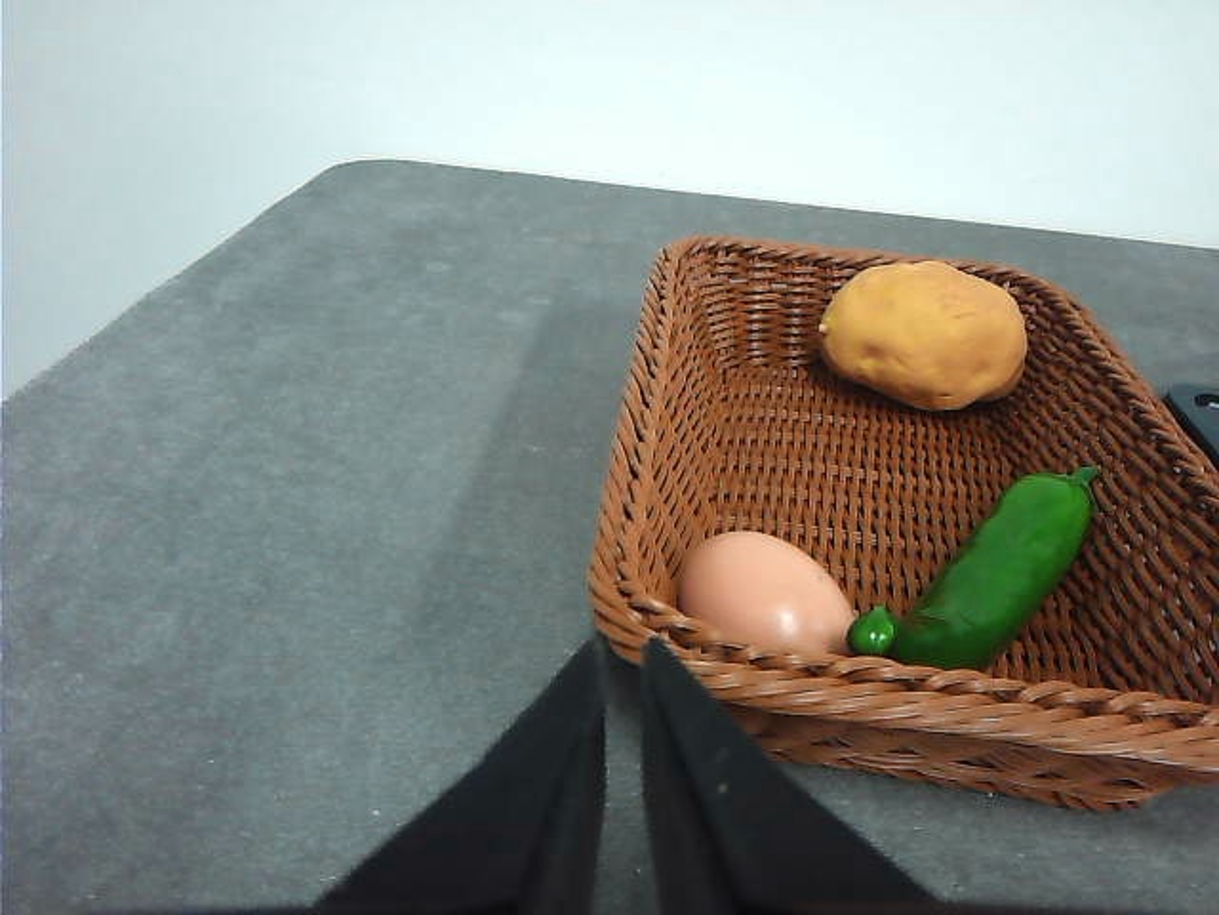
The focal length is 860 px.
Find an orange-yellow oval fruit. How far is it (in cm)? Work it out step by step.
Pixel: (924, 334)
Edge pixels: (834, 293), (1022, 377)
Size in the image = sqrt((1022 - 834)**2 + (377 - 293)**2) = 206 px
Real size ~ 9.2 cm
Depth = focal length * real size / size in the image = 860 * 9.2 / 206 = 38.4 cm
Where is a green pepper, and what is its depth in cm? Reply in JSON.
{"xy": [991, 572], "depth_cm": 26.8}
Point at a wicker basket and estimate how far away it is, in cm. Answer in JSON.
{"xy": [658, 410], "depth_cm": 29.8}
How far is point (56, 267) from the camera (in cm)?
77.9
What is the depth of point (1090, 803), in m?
0.239
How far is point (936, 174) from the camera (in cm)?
68.7
